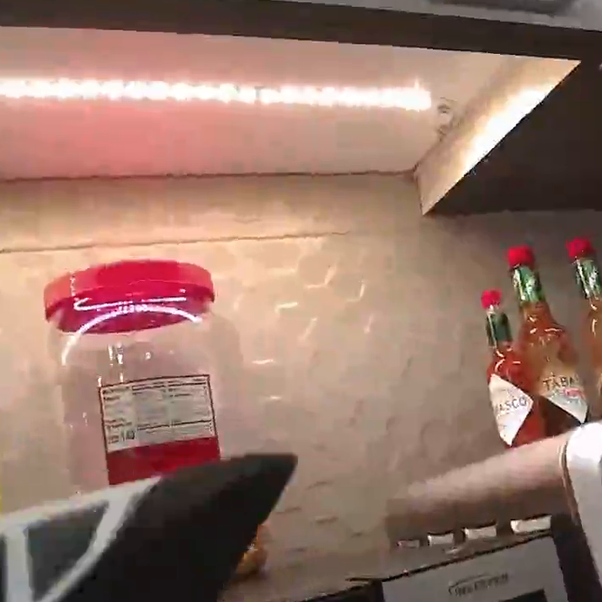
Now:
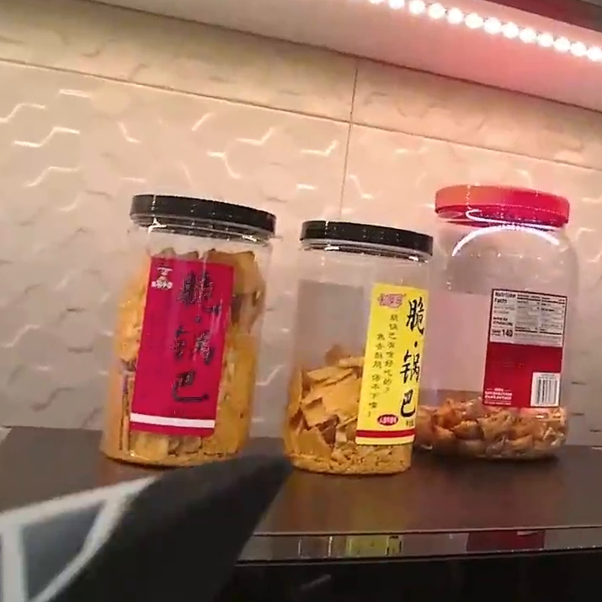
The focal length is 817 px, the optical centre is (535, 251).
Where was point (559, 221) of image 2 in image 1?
[194, 290]
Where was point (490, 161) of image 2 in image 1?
[144, 257]
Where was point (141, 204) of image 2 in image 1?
out of view
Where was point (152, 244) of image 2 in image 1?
out of view
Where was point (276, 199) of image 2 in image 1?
out of view
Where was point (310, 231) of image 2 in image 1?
out of view
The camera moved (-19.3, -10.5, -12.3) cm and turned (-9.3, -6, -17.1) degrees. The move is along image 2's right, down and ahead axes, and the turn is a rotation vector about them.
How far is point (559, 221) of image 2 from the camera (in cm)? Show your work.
In image 1: (194, 290)
Lens distortion: too large to triangulate
Depth ~ 71.2 cm
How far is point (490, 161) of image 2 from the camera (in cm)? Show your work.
In image 1: (144, 257)
Lens distortion: too large to triangulate
Depth ~ 83.4 cm
